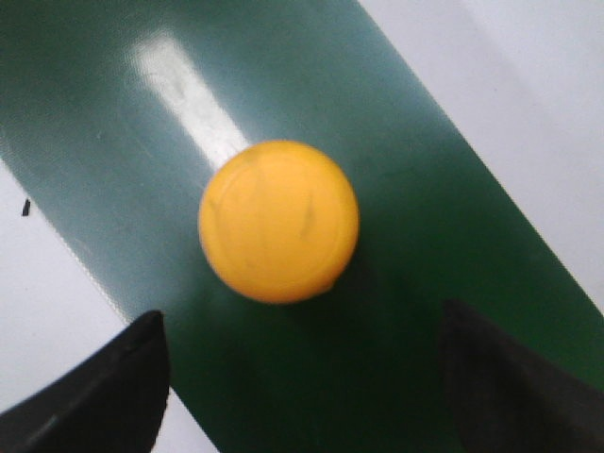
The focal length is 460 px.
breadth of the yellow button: 1.6 inches.
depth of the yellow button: 4.4 inches.
